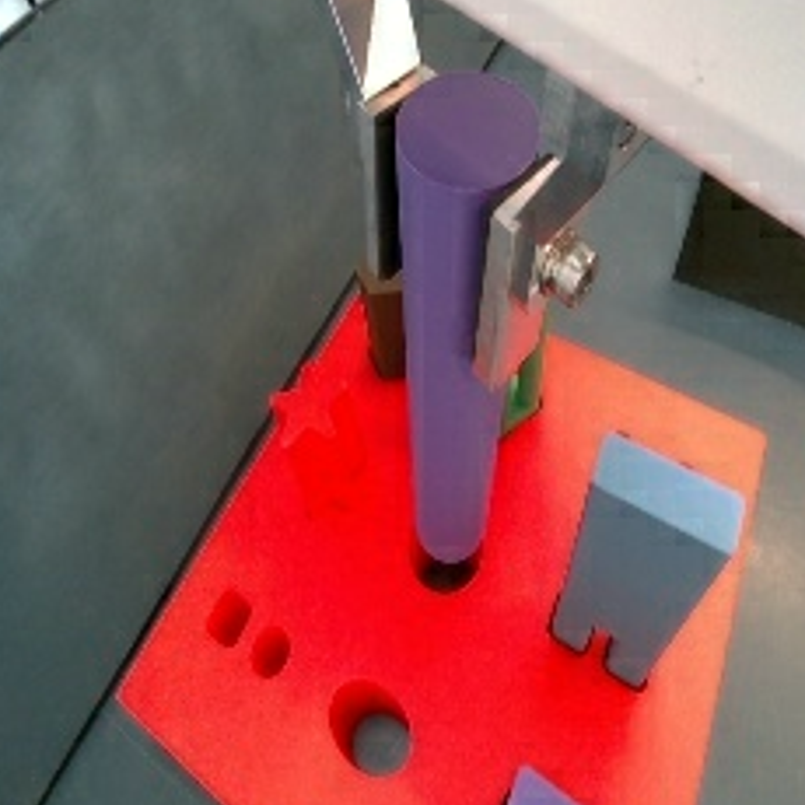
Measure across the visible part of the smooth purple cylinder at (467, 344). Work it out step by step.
Actual size ~ 15.1 cm
Endpoints: (467, 75), (467, 558)
Size in the image = 558 - 75 = 483 px
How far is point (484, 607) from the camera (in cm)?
24.8
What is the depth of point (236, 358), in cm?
35.1
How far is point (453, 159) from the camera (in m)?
0.119
